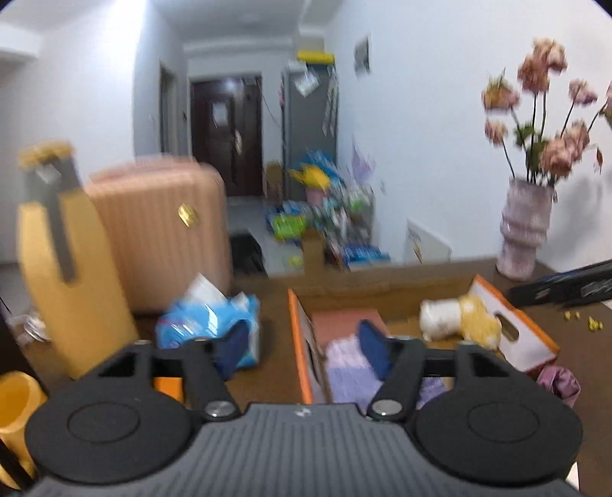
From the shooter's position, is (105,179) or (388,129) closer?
(105,179)

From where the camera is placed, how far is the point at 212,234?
1.365ft

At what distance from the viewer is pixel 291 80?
8.312ft

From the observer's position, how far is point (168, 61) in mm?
2701

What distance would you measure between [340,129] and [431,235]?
5.911 feet

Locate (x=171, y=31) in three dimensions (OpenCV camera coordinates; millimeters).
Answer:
(-1744, -2930, 2577)

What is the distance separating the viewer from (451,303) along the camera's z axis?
0.399m

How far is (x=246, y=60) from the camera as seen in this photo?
3.718m

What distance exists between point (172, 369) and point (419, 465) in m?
0.078

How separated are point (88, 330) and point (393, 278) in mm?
559

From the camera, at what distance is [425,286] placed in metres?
0.431

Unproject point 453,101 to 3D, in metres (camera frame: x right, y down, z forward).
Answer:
(0.660, -0.682, 1.014)

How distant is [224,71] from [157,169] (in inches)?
175.63

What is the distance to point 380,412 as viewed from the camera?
57 millimetres

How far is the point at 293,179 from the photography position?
2.941 m

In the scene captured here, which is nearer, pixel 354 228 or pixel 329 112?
pixel 354 228

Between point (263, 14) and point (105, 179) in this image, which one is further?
point (263, 14)
